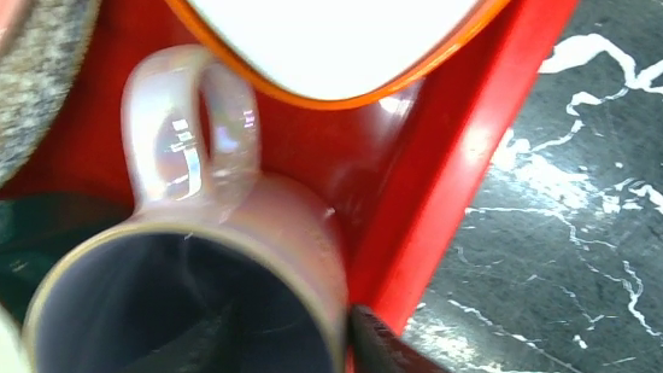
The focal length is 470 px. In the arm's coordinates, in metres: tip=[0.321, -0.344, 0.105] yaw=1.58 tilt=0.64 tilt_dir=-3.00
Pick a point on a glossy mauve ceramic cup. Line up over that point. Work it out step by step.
Glossy mauve ceramic cup: pixel (219, 233)
Going straight down, the gripper lands at: (315, 253)
Offset right in the image ≈ -0.017 m
Offset up in the image ≈ 0.031 m
Image right, in the arm's axes = (cos(yaw), sin(yaw)) = (cos(1.58), sin(1.58)) = (-0.009, 1.000)
Image up, in the arm's axes = (-sin(yaw), cos(yaw)) = (-1.000, -0.009)
Move = offset right × image right + offset up × image up = -0.017 × (-0.009, 1.000) + 0.031 × (-1.000, -0.009) = (-0.031, -0.017) m
New position = tip + move = (0.321, -0.344) + (-0.031, -0.017) = (0.290, -0.361) m
Distance to move = √((-0.031)² + (-0.017)²) = 0.035 m
Already lined up (within 0.02 m)? 0.035 ≥ 0.02, so no
